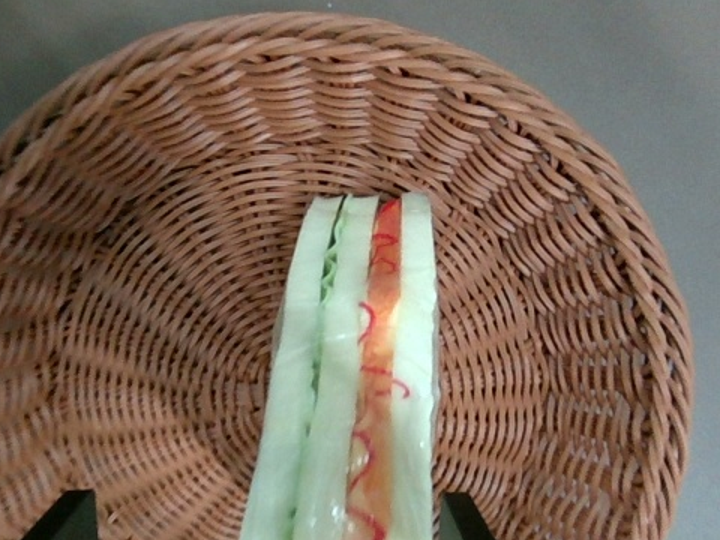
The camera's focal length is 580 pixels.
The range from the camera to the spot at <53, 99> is 20 cm.
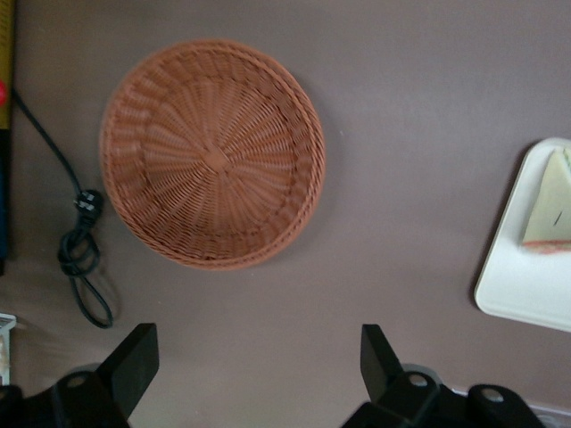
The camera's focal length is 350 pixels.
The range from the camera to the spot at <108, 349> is 58 cm.
